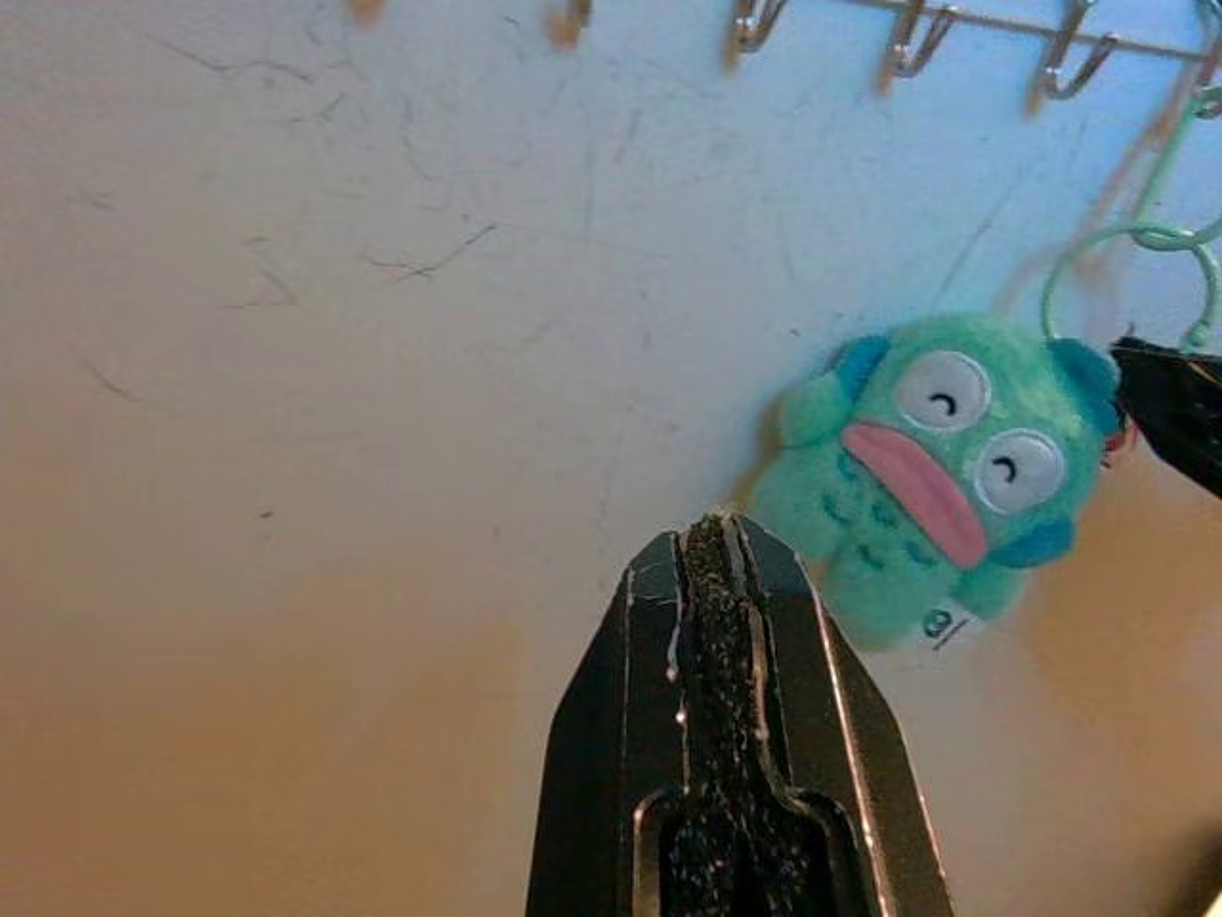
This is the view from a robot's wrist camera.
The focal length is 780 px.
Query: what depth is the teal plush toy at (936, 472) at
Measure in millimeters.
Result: 199
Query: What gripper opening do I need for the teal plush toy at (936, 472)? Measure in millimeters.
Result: 87
